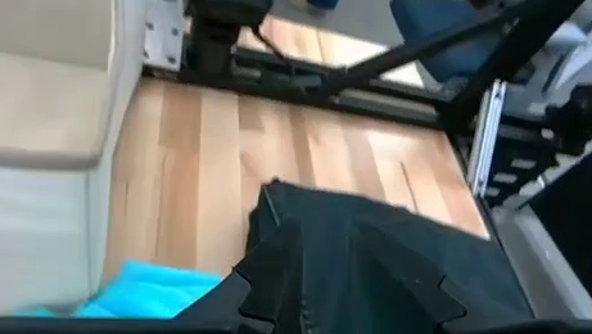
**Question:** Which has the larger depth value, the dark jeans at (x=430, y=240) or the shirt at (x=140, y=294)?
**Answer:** The dark jeans.

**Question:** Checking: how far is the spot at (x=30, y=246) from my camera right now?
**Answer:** About 19.6 cm.

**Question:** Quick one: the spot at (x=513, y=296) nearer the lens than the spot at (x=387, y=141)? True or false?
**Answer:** True.

